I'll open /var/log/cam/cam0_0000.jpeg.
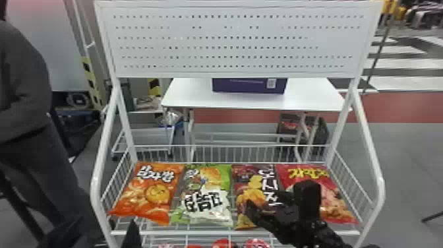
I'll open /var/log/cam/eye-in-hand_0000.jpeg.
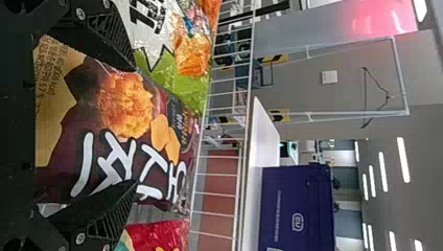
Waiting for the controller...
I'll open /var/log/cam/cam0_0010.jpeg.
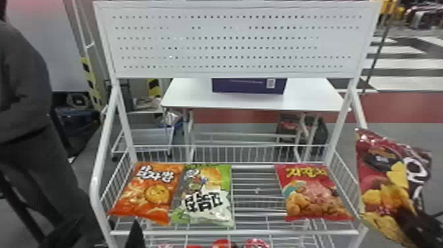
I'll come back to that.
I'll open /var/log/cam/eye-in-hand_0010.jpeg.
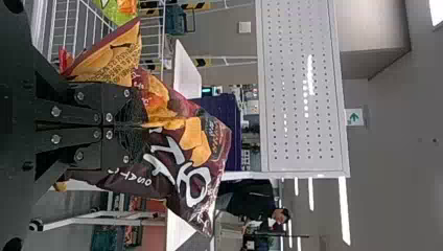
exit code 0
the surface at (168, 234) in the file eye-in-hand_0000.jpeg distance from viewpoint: 26.1 cm
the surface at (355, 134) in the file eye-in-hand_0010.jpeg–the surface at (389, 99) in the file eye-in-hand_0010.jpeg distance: 68.2 cm
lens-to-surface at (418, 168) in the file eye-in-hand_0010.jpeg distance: 204.5 cm
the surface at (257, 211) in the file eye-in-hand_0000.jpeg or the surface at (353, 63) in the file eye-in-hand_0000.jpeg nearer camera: the surface at (257, 211) in the file eye-in-hand_0000.jpeg
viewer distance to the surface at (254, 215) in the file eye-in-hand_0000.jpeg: 103.7 cm
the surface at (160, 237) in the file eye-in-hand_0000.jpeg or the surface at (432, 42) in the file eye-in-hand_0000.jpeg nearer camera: the surface at (160, 237) in the file eye-in-hand_0000.jpeg
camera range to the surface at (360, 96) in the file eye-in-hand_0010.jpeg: 299.2 cm
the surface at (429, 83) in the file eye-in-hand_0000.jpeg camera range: 170.1 cm
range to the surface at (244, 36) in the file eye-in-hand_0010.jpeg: 237.2 cm
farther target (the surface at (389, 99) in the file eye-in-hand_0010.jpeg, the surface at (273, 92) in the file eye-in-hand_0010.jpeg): the surface at (389, 99) in the file eye-in-hand_0010.jpeg
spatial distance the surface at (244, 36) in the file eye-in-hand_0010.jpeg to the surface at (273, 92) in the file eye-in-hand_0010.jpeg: 201.1 cm
